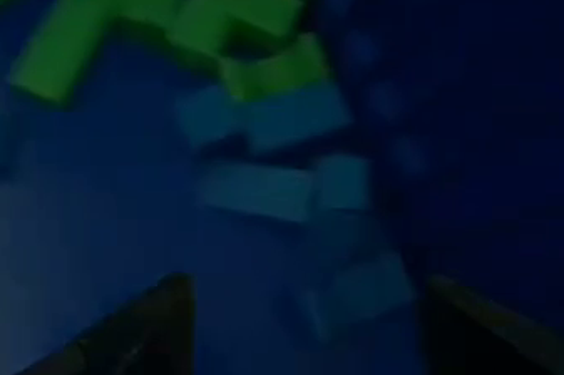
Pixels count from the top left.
[request] How much length does the small blue block at pixel (253,190) have in cm? Reply in plain English.
[reply] At its longest, the small blue block at pixel (253,190) measures roughly 6 cm.
[request] Kindly provide the distance between the long green brick at pixel (52,64) and the small blue block at pixel (253,190). I need it in cm. Reply in plain English.
[reply] A straight line from the long green brick at pixel (52,64) to the small blue block at pixel (253,190) would be 13 cm long.
[request] What's the distance from my viewpoint to the small blue block at pixel (253,190) in cm? Reply in plain English.
[reply] The depth of the small blue block at pixel (253,190) is 29 cm.
[request] Depth reading at the long green brick at pixel (52,64) in cm? Reply in plain English.
[reply] The long green brick at pixel (52,64) is at a depth of 29 cm.
